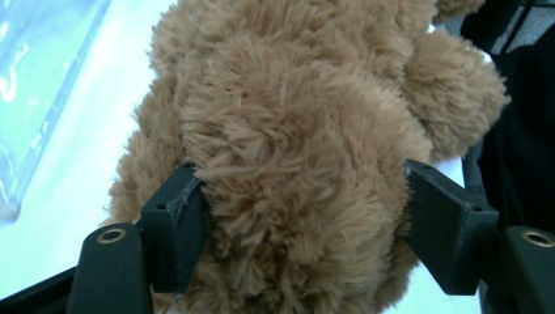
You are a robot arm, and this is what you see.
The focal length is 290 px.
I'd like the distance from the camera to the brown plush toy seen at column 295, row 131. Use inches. 3.2 inches
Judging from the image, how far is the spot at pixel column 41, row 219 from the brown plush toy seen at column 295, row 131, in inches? 8.4 inches
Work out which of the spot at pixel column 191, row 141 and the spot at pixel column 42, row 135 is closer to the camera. The spot at pixel column 191, row 141
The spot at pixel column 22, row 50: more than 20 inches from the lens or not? No
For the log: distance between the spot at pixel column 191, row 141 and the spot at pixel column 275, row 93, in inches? 1.1 inches
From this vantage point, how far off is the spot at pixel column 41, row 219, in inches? 7.8 inches
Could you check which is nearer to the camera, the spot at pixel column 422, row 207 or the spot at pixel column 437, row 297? The spot at pixel column 422, row 207
